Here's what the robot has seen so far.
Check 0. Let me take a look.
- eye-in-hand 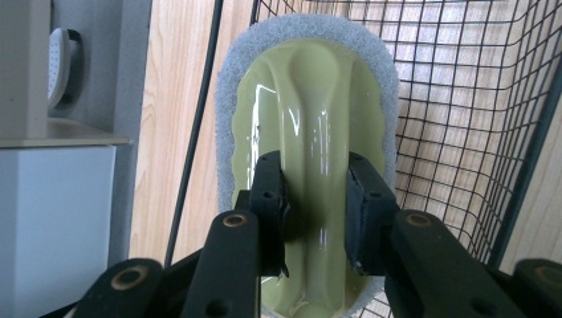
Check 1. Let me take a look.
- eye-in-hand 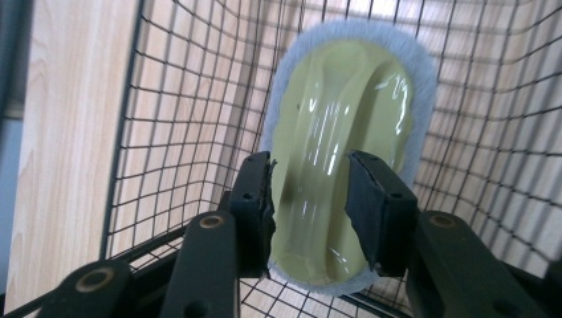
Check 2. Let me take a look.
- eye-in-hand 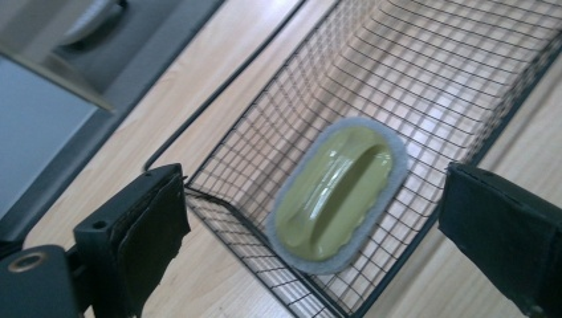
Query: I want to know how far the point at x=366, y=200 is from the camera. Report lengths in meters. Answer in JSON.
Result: {"value_m": 0.219}
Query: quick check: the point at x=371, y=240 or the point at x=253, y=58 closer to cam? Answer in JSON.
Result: {"value": "point at x=371, y=240"}
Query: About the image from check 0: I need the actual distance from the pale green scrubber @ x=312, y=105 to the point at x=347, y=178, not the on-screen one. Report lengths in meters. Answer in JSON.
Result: {"value_m": 0.025}
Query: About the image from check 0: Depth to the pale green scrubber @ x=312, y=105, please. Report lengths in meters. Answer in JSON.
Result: {"value_m": 0.087}
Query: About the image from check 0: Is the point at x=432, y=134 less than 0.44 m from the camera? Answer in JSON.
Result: {"value": true}
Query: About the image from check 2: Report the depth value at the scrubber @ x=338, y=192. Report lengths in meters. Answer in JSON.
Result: {"value_m": 0.212}
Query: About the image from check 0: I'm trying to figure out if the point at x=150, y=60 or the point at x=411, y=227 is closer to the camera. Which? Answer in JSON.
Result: {"value": "point at x=411, y=227"}
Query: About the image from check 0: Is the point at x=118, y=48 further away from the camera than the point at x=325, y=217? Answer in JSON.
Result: {"value": true}
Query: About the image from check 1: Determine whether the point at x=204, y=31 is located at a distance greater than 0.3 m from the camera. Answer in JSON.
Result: {"value": false}
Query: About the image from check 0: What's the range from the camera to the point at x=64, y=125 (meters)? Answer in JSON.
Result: {"value_m": 1.433}
